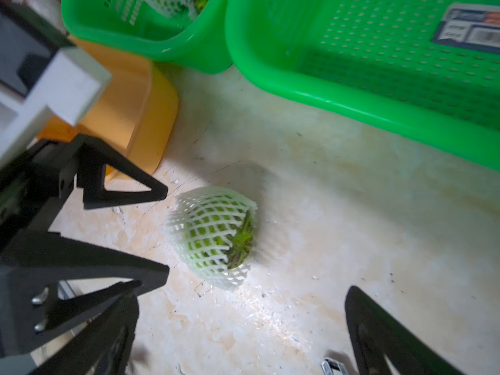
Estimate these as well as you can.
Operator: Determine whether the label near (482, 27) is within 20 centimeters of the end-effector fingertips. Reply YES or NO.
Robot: NO
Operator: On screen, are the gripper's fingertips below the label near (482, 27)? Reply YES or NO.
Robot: YES
